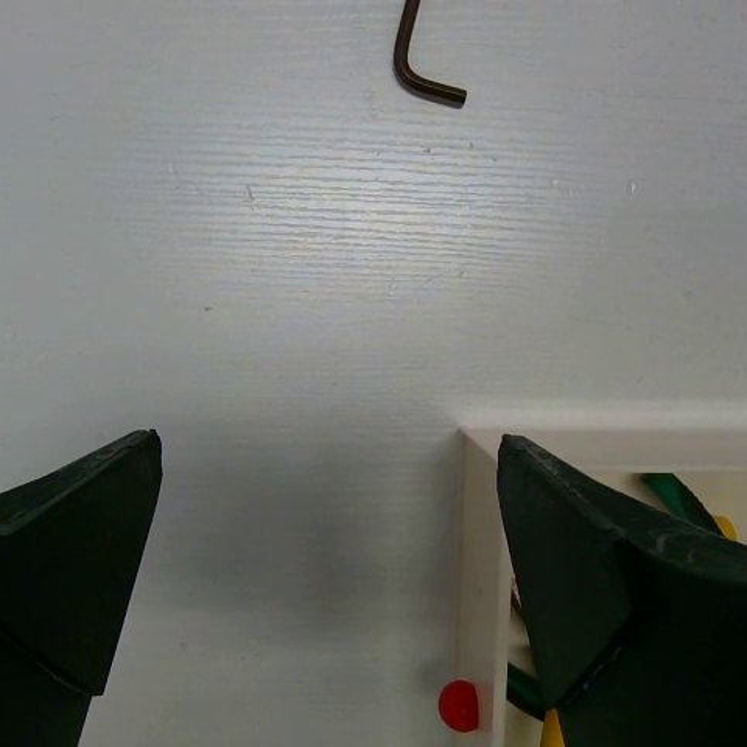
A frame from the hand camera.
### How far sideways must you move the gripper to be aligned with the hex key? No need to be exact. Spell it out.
right: five centimetres

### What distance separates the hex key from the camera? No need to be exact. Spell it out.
twenty-six centimetres

